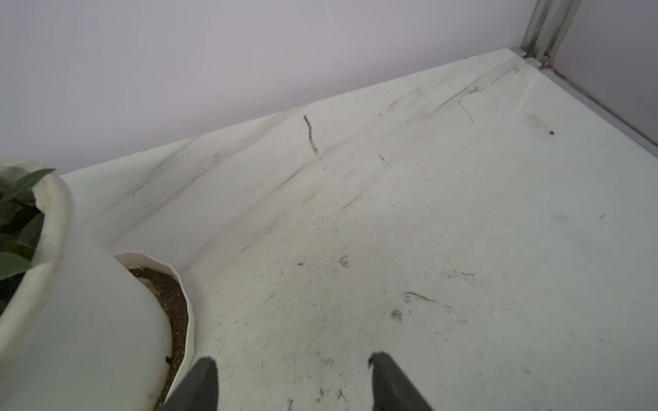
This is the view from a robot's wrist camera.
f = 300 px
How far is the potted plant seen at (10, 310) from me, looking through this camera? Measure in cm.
9.2 centimeters.

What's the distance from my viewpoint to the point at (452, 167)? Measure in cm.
30.4 centimeters.

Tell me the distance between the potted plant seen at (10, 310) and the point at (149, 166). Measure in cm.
28.9 centimeters.

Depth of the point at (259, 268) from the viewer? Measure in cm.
25.5 centimeters.

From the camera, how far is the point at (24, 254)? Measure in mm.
105 millimeters.

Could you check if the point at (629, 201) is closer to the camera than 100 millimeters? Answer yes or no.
No.

